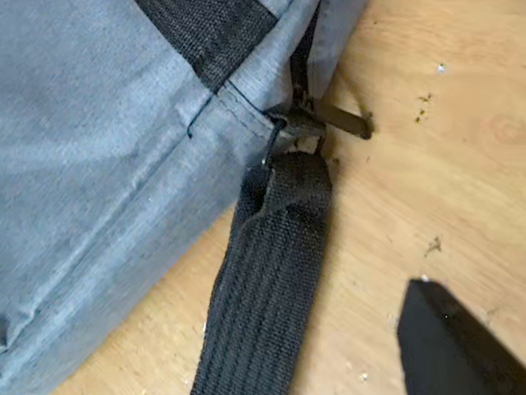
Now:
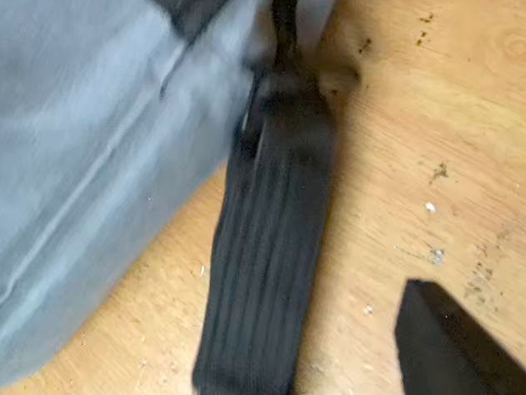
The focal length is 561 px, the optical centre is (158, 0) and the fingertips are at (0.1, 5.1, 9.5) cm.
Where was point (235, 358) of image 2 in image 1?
out of view
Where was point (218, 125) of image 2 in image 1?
[240, 167]
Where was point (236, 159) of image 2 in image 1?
[242, 209]
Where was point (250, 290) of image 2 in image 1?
[245, 336]
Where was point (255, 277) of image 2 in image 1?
[251, 324]
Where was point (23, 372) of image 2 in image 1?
out of view
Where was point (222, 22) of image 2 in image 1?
[246, 70]
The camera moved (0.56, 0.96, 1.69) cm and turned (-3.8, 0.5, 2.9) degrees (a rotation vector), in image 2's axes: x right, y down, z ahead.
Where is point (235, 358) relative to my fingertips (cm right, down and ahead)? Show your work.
In image 1: out of view, so can't triangulate
Depth by eye ≈ 20.4 cm
Right of the camera ≈ 2.8 cm
Down from the camera ≈ 12.1 cm
Offset = (right, down, depth) − fingertips = (2.8, 12.1, 20.4) − (0.1, 5.1, 9.5) = (2.7, 7.0, 10.9) cm
Between the fingers? no
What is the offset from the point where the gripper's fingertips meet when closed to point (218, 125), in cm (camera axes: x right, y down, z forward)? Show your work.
In image 1: (240, 167)
Lens distortion: small, but non-square pixels can throw off triangulation
Depth by eye ≈ 20.2 cm
Right of the camera ≈ 2.2 cm
Down from the camera ≈ 4.2 cm
Offset = (right, down, depth) − fingertips = (2.2, 4.2, 20.2) − (0.1, 5.1, 9.5) = (2.1, -0.9, 10.7) cm
Between the fingers? no
